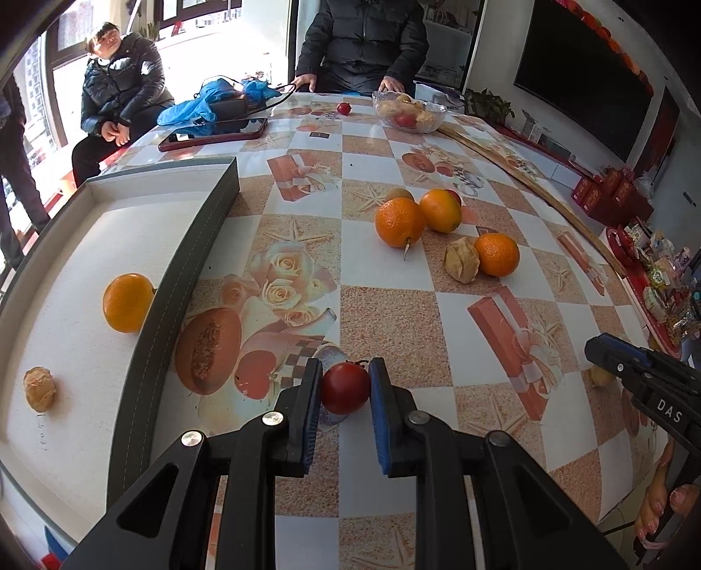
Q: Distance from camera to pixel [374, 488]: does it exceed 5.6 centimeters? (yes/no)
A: Yes.
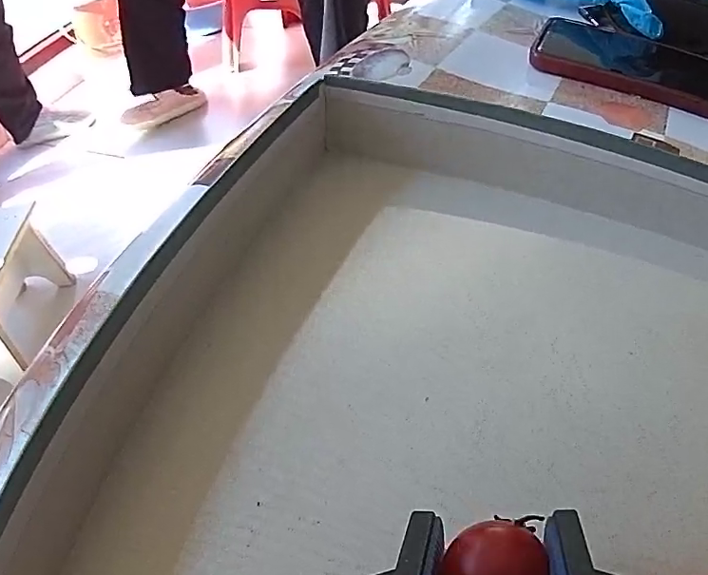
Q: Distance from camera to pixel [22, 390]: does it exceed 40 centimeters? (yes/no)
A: No.
